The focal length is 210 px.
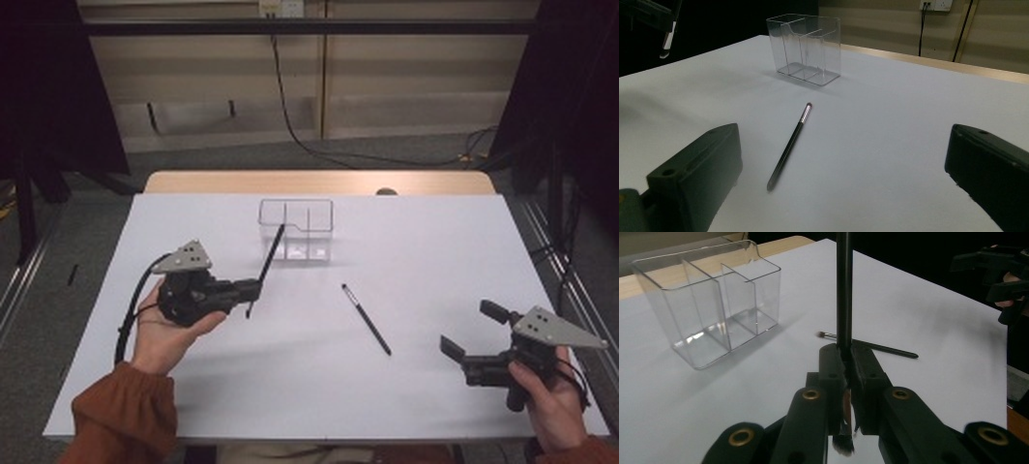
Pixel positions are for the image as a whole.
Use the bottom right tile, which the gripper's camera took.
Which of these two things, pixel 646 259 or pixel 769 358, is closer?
pixel 646 259

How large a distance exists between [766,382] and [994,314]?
511 millimetres

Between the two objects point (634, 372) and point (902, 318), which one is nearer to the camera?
point (634, 372)

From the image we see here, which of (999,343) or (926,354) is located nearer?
(926,354)

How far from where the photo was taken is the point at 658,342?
24.8 cm

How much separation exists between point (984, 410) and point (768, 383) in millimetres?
271

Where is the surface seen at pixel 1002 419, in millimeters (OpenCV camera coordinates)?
(223, 89, 260)

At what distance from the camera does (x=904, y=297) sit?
44.4 cm

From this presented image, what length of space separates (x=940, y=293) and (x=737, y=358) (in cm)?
46.7

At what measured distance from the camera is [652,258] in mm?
188

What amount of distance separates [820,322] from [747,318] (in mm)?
120

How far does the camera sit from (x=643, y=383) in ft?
0.69

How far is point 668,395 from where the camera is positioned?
0.20 meters

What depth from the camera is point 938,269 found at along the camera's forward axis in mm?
947

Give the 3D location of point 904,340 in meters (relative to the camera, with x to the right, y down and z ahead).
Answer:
(0.130, -0.012, 0.340)

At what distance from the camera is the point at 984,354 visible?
35.0cm

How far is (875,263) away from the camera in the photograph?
1.804 ft
